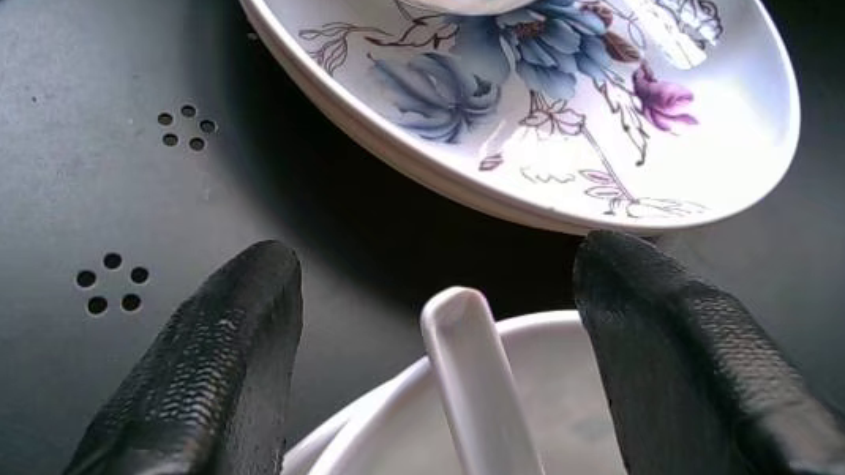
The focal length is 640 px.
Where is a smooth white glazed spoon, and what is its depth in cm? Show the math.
Position in the image: (488, 461)
Endpoints: (462, 463), (532, 440)
Size in pixels = sqrt((532 - 462)**2 + (463 - 440)**2) = 74 px
True size ~ 1.3 cm
Distance from the camera = focal length * true size / size in pixels = 640 * 1.3 / 74 = 11.2 cm
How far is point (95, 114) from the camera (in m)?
0.17
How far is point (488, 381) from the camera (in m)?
0.11
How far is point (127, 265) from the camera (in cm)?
15.4
